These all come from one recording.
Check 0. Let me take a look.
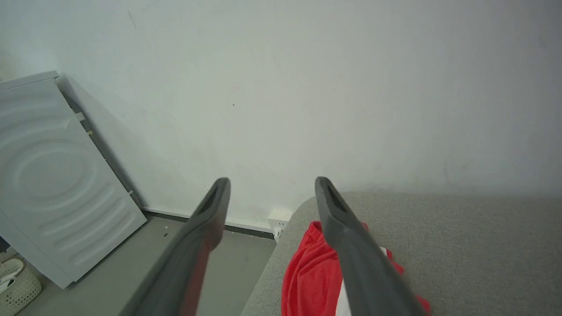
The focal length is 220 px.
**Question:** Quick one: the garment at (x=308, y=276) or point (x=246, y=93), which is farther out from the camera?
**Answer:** Point (x=246, y=93)

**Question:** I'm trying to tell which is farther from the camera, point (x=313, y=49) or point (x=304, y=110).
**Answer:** Point (x=304, y=110)

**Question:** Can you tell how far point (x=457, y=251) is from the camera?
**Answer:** 27.2 centimeters

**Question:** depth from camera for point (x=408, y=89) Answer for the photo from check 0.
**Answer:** 38.5 centimeters

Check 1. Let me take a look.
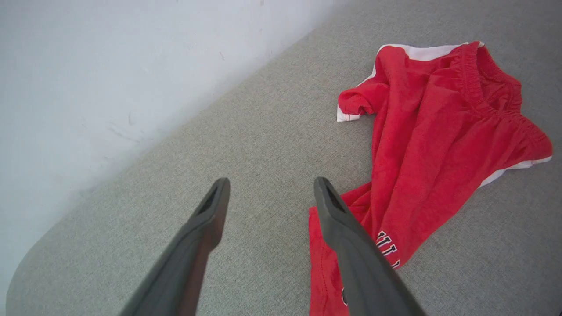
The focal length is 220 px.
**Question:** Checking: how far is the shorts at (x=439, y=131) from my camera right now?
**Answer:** 22.2 centimeters

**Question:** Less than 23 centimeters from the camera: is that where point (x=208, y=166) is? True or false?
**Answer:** False

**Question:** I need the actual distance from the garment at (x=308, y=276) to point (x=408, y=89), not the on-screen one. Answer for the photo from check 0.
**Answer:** 35.3 centimeters

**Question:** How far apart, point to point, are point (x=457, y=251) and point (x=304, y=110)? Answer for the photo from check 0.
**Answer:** 36.5 centimeters

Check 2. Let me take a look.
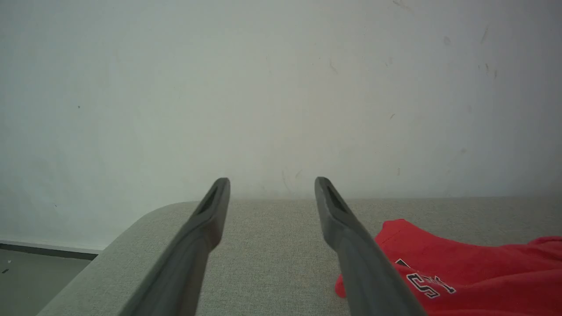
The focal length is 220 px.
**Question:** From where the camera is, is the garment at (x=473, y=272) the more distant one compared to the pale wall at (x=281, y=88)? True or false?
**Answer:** False

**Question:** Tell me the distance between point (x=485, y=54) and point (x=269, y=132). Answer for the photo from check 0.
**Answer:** 44.4 centimeters

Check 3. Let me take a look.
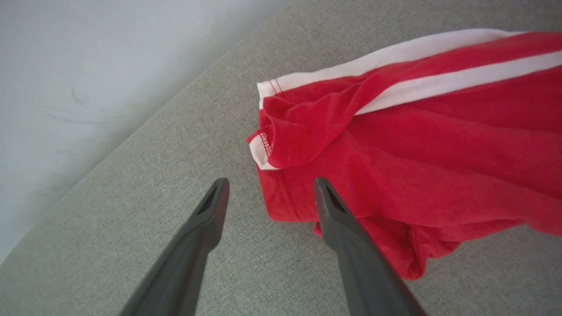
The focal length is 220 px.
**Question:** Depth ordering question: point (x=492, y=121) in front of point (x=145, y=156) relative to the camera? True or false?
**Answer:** True

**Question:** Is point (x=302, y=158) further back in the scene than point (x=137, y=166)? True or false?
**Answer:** False

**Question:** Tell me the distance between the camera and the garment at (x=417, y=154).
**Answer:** 14.7 centimeters

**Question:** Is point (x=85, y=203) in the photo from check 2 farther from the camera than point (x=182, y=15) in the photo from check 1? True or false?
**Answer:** True

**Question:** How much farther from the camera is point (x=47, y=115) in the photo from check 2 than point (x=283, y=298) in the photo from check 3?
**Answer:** 32.3 centimeters

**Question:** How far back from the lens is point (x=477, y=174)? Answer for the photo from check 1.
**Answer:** 20.4 centimeters

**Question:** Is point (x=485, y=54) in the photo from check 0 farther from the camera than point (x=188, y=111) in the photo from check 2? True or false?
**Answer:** False

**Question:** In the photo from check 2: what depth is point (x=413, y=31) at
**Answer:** 33.0 centimeters

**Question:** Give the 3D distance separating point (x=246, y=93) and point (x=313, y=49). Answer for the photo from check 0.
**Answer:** 20.1 centimeters

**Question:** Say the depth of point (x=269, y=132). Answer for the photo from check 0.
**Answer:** 57.9 centimeters

